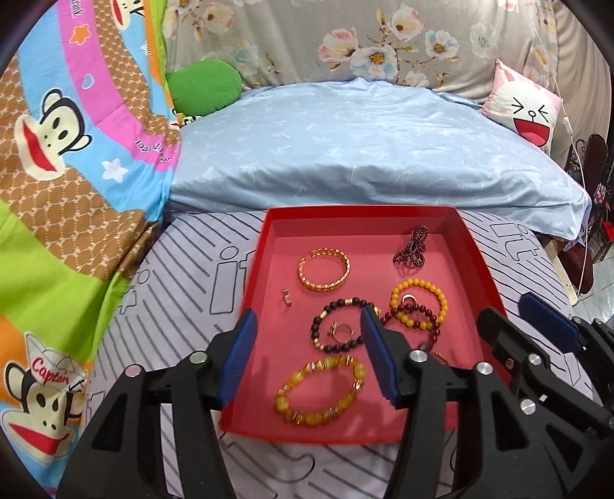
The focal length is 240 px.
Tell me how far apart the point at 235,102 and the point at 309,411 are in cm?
105.4

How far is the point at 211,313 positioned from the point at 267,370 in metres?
0.096

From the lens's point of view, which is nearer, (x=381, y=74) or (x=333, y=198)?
(x=333, y=198)

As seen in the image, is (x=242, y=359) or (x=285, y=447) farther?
(x=285, y=447)

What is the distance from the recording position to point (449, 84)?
2.548ft

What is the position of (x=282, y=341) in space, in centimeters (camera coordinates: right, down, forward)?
(-2.4, 9.0, 21.6)

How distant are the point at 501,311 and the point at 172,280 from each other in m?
0.383

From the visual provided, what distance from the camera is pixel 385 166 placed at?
369mm

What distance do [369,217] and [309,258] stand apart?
0.293ft

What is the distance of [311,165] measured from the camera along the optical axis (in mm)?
380

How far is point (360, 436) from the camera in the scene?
146mm

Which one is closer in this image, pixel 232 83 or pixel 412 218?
pixel 412 218

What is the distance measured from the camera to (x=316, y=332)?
21.5 centimetres

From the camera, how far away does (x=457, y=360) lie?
0.584 feet

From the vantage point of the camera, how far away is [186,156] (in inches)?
18.57

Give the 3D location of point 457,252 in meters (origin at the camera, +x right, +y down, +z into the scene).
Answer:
(0.187, 0.004, 0.252)

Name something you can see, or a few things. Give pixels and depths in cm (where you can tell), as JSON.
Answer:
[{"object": "gold bangle", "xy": [324, 268]}, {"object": "red tray", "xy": [475, 253], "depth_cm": 21.2}]

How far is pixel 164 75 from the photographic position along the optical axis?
61.3 centimetres
